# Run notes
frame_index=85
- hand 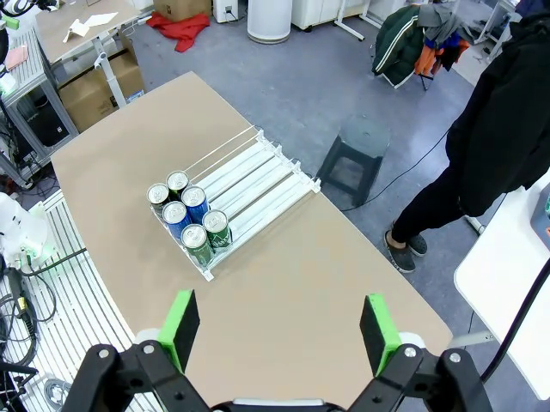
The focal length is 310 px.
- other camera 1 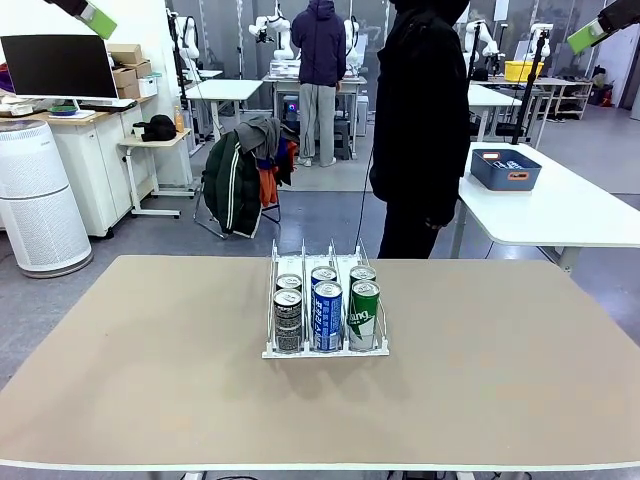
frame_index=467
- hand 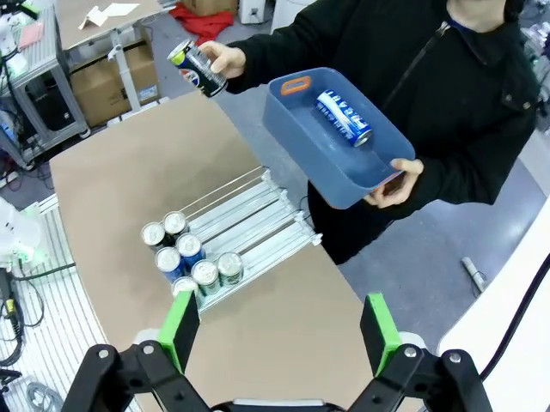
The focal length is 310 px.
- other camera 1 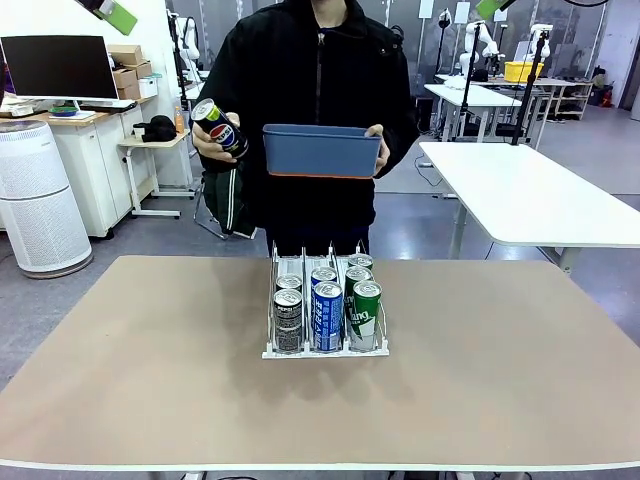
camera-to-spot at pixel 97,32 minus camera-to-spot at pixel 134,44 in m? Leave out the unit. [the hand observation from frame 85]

-1.17

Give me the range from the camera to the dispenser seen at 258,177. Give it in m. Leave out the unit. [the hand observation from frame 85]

0.83

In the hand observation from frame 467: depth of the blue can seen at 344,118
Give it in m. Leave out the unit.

0.61

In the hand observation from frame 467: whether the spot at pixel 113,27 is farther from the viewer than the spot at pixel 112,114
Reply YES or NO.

NO.

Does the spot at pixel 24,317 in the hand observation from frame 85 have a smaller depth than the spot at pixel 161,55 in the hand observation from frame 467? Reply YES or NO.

YES.

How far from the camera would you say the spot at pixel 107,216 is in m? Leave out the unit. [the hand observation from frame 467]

0.76

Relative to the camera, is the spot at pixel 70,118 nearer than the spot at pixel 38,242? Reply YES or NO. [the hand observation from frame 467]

NO.

